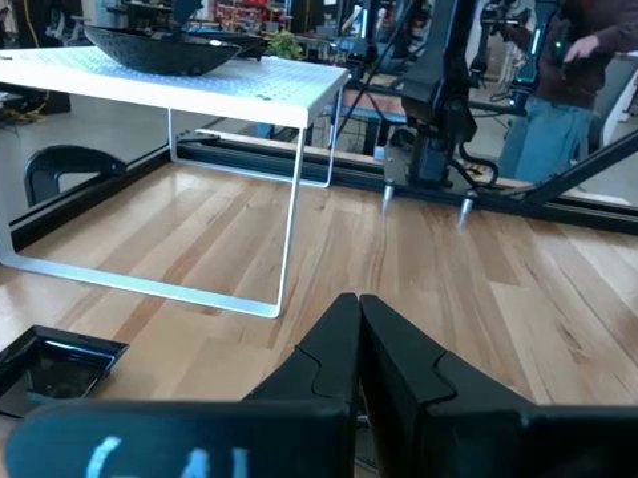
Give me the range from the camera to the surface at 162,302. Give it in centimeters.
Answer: 32.5 centimeters
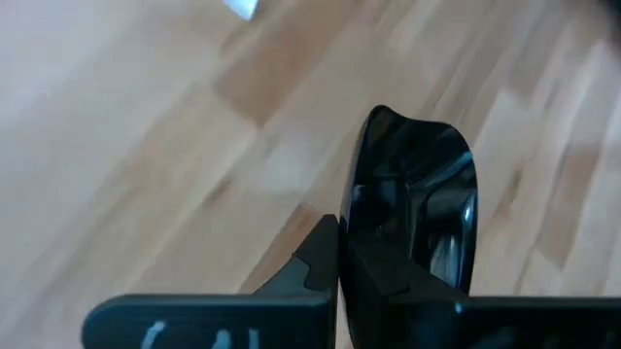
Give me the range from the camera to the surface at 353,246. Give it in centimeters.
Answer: 8.0 centimeters
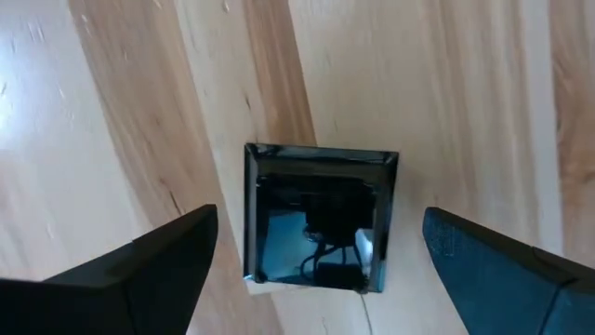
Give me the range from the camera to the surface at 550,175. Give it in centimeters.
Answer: 10.4 centimeters
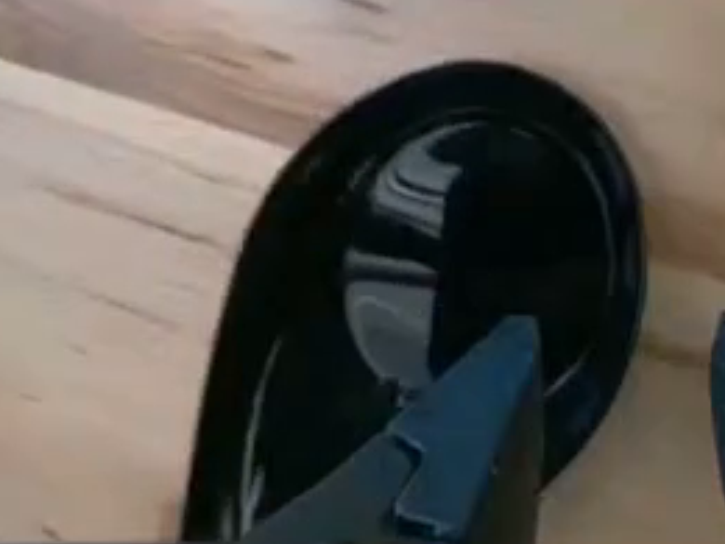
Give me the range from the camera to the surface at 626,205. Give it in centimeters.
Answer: 10.8 centimeters
